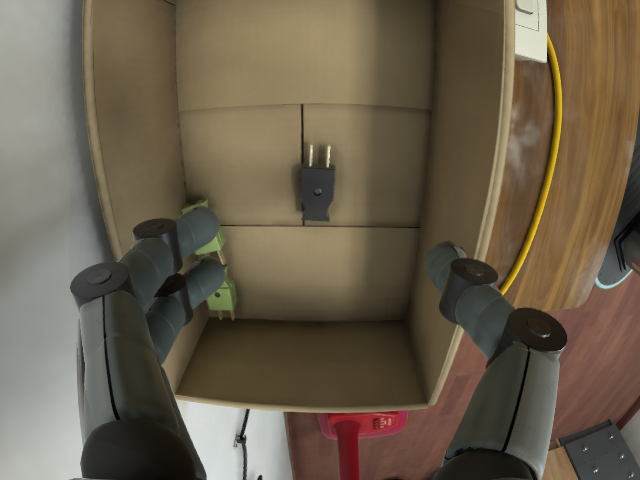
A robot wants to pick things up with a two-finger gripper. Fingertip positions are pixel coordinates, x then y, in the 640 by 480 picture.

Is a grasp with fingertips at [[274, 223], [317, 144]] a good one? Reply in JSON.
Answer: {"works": false, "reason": "slips"}

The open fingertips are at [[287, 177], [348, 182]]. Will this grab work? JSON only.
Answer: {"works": true}

